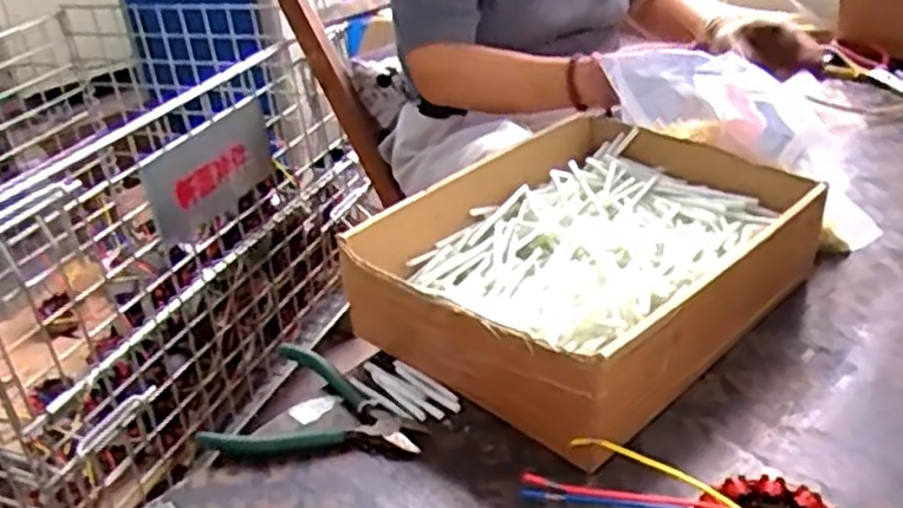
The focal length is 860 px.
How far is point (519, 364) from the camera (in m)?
0.638
